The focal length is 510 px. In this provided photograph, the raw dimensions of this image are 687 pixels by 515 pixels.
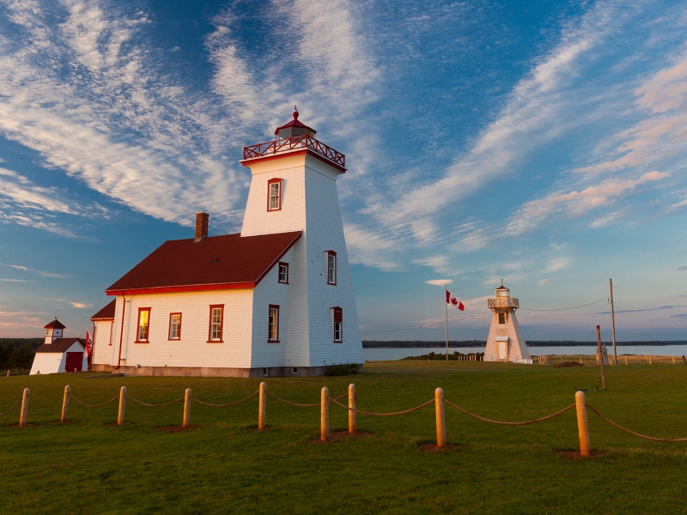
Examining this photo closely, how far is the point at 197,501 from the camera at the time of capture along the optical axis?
26.9 ft

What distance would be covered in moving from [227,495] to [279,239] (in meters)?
24.3

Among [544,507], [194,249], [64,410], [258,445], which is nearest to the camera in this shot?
[544,507]

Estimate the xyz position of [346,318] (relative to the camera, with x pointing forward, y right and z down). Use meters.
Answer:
(33.94, 0.20, 4.03)

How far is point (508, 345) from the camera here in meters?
57.8

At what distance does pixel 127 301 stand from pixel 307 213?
13461 millimetres

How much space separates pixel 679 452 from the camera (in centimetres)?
1050

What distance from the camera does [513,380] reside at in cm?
2730

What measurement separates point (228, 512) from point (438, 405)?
555 centimetres

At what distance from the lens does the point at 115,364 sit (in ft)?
109

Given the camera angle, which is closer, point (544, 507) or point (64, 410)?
point (544, 507)

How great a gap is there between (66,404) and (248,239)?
18.6m

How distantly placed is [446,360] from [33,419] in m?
46.7

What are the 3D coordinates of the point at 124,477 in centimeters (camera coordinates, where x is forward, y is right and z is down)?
(961, -413, 415)

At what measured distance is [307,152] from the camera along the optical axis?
106 feet

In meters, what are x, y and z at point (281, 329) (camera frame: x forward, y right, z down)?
(30.44, -3.71, 4.28)

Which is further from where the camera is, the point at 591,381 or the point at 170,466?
the point at 591,381

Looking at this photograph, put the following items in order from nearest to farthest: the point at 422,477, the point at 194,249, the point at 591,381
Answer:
1. the point at 422,477
2. the point at 591,381
3. the point at 194,249

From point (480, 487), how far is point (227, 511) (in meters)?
4.13

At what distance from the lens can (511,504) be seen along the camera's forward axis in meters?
7.69

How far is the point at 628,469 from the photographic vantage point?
31.2ft

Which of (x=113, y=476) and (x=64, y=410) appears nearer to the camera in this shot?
(x=113, y=476)

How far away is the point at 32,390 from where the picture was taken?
24.4 meters
